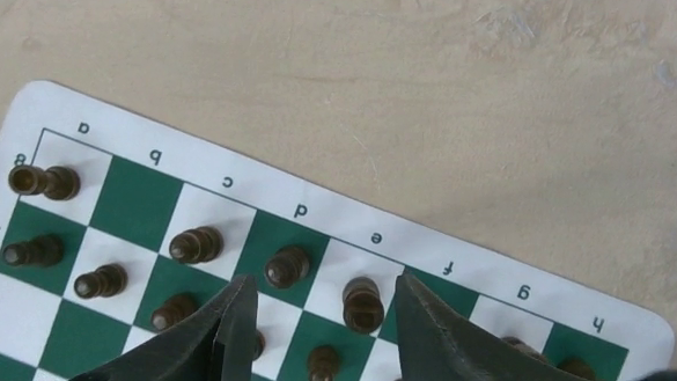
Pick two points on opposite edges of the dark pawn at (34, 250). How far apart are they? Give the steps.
Physical span: about 2.7 cm
Edge pixels: (4, 250), (63, 250)
Apparent span = 63 - 4 = 59 px
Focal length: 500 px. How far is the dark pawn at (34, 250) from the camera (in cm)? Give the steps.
Distance = focal length * physical span / apparent span = 500 * 2.7 / 59 = 22.9 cm
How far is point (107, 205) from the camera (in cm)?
24.0
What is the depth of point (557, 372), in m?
0.079
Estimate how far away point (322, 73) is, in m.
0.235
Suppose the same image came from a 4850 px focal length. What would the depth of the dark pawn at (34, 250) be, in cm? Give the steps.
Distance = focal length * physical span / apparent span = 4850 * 2.7 / 59 = 221.9 cm
